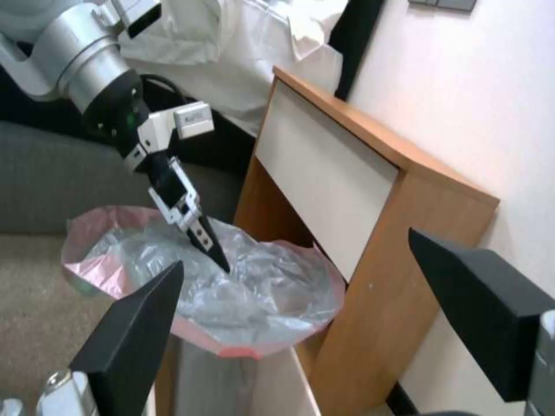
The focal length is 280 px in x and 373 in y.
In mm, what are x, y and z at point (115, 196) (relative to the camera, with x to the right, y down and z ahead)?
(-410, -25, 702)

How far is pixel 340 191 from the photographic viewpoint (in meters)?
0.455

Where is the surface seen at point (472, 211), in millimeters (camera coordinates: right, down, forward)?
(358, 2, 508)

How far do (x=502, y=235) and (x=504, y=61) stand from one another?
26.7cm

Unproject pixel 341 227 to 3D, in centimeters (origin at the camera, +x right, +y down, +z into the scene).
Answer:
(10.3, 2.1, 45.0)

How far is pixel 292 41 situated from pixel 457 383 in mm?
708

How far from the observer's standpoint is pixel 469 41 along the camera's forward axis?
2.033 feet

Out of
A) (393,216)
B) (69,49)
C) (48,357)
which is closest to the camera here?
(69,49)

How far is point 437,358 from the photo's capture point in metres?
0.625

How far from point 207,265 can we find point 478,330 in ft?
0.874

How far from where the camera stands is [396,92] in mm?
760

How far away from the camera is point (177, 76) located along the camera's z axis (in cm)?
61.6

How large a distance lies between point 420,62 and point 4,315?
1000 millimetres

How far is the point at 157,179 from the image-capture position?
12.30 inches

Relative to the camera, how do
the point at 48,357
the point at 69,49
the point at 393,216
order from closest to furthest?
the point at 69,49 → the point at 393,216 → the point at 48,357

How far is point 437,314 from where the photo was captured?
621 mm

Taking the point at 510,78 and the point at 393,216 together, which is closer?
the point at 393,216

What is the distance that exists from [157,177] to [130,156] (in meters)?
0.033

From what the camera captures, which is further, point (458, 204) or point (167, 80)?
point (167, 80)

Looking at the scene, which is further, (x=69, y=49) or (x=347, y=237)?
(x=347, y=237)

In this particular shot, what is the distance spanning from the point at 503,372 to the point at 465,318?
1.6 cm

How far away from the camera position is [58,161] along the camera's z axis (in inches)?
24.26

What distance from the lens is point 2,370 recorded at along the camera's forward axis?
45.9cm
